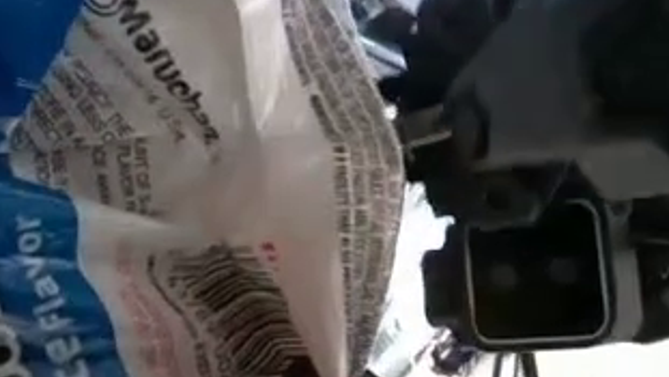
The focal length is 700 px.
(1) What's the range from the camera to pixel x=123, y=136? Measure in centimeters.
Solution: The depth is 10.3 cm.
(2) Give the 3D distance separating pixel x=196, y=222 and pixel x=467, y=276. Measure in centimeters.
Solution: My estimate is 15.9 cm.
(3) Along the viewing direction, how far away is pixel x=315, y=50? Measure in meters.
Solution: Somewhere near 0.104 m.
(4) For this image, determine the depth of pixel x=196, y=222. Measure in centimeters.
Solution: Roughly 10.5 cm.
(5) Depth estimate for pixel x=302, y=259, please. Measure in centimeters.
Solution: Approximately 10.1 cm.
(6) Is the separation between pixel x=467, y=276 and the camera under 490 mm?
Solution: yes
